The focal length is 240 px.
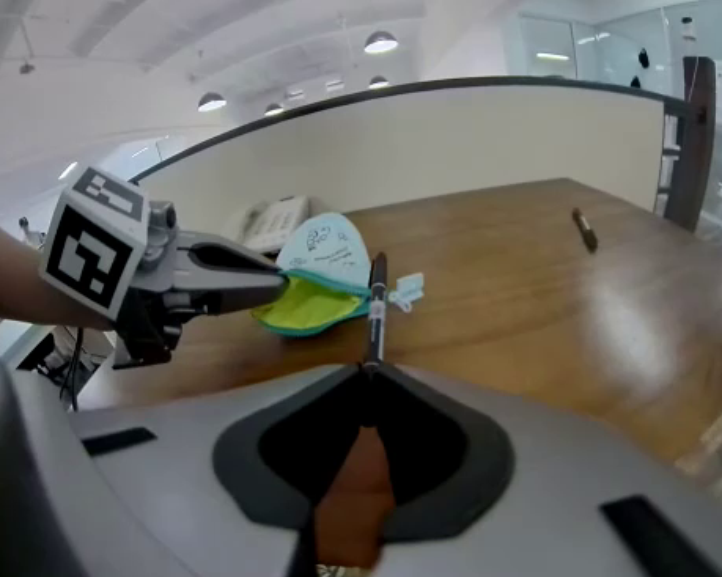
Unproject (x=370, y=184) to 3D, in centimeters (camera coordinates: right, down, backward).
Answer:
(2.2, -25.1, -53.7)

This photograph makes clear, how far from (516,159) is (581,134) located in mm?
233

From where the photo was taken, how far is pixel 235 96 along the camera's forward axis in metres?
3.43

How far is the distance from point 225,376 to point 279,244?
0.25 metres

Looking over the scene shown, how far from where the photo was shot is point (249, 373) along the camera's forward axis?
0.753 feet

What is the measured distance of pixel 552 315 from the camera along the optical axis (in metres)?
0.19

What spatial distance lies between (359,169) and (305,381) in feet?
1.73

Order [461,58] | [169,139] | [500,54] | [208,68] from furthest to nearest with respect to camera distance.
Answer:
1. [169,139]
2. [208,68]
3. [461,58]
4. [500,54]

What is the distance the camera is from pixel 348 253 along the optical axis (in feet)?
0.97

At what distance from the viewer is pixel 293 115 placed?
44.9 centimetres

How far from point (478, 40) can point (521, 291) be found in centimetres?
399.0

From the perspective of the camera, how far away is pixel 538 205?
38.3 centimetres

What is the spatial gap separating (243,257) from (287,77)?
5124 millimetres

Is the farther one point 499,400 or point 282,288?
point 282,288

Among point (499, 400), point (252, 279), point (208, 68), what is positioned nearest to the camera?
point (499, 400)

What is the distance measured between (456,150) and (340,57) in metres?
4.69

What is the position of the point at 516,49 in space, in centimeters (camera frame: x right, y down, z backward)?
(196.3, -291.9, -168.0)

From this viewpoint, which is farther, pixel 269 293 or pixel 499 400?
pixel 269 293

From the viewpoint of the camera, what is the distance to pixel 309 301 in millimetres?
242

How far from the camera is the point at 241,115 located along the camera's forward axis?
369.8 cm

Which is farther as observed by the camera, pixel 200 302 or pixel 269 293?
pixel 269 293

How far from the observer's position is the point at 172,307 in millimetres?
162

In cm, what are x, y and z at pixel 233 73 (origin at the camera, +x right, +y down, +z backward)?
(-257.9, -402.1, -313.3)
